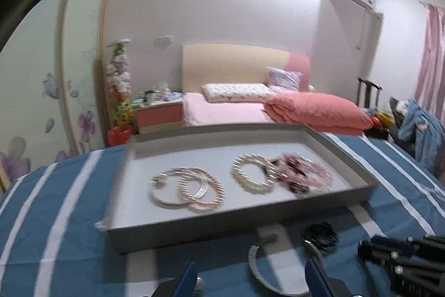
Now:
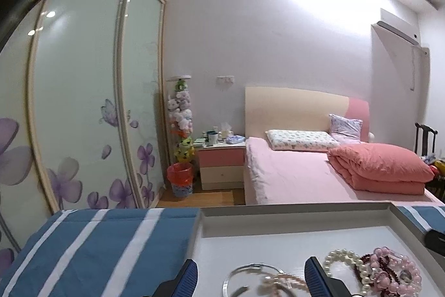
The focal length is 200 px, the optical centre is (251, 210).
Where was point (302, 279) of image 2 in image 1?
[216, 175]
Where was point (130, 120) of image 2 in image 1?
[70, 90]
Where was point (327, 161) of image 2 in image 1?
[263, 110]
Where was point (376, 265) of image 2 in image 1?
[283, 164]
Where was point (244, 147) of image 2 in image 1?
[181, 103]
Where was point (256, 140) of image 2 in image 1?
[192, 95]
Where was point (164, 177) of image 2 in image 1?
[104, 142]
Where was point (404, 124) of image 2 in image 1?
[348, 80]
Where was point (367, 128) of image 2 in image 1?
[307, 80]
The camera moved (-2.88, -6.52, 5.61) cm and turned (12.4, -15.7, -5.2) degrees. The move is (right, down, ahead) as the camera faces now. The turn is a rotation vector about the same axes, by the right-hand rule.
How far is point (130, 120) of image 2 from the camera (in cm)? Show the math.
Same point in image 1: (70, 90)
Lens distortion: too large to triangulate
Depth by eye ≈ 117.5 cm
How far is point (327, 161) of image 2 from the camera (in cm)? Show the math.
Same point in image 1: (263, 110)
Lens distortion: too large to triangulate
Depth by eye ≈ 147.5 cm
